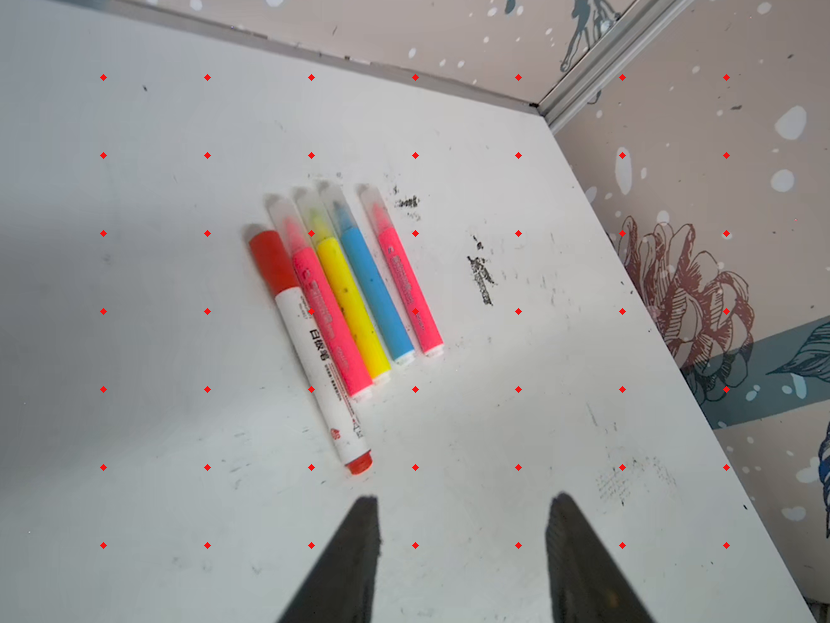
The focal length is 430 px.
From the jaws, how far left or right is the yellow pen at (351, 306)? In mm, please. 69 millimetres left
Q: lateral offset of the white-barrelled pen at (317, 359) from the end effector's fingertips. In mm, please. 83 millimetres left
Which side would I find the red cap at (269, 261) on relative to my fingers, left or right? left
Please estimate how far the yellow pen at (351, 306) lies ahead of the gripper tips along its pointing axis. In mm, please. ~180 millimetres
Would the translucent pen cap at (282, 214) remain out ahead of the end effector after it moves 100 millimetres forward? yes
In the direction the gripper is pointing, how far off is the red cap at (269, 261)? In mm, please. ~173 millimetres
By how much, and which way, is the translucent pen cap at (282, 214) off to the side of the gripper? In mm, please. 118 millimetres left
